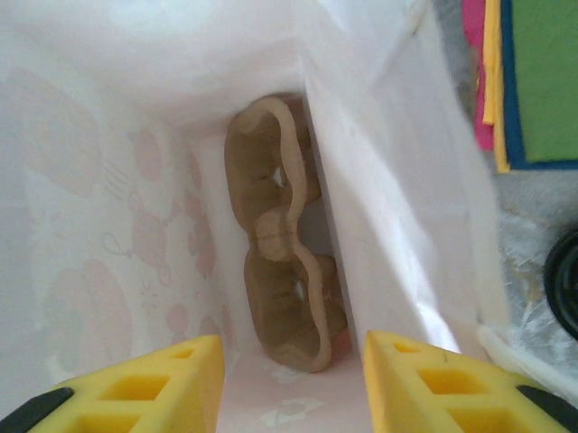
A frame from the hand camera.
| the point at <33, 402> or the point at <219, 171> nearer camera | the point at <33, 402> |
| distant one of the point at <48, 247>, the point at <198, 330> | the point at <198, 330> |
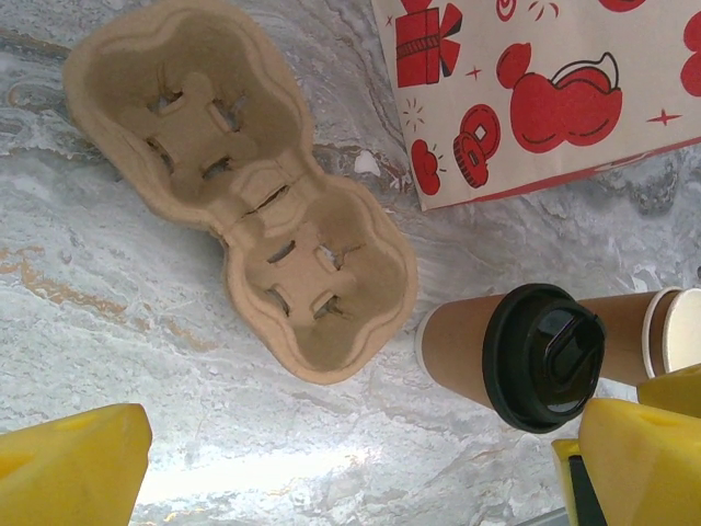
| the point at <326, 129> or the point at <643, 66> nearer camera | the point at <643, 66> |
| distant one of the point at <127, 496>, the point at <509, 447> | the point at <509, 447> |
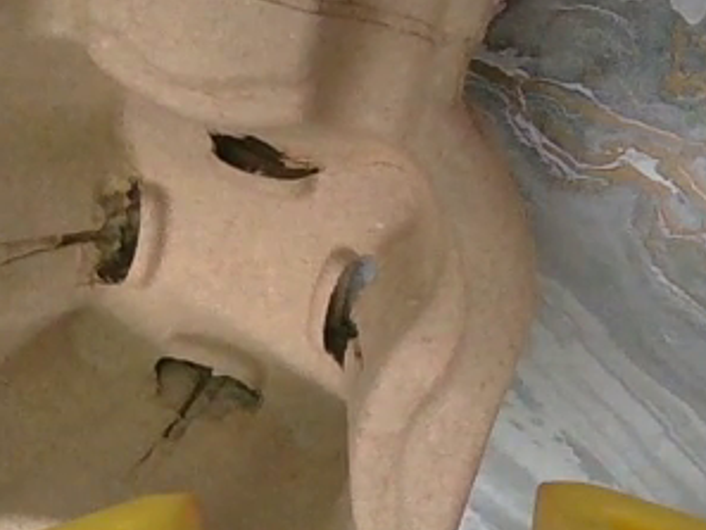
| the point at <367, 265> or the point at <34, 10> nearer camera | the point at <34, 10> |
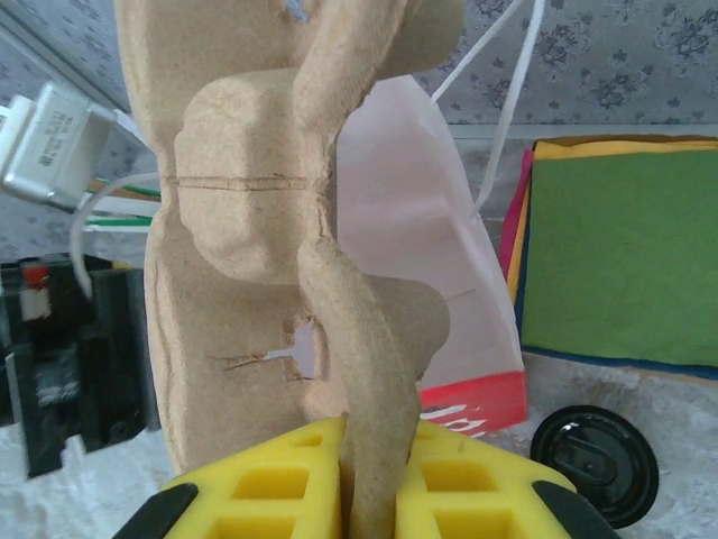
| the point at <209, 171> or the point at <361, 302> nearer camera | the point at <361, 302> |
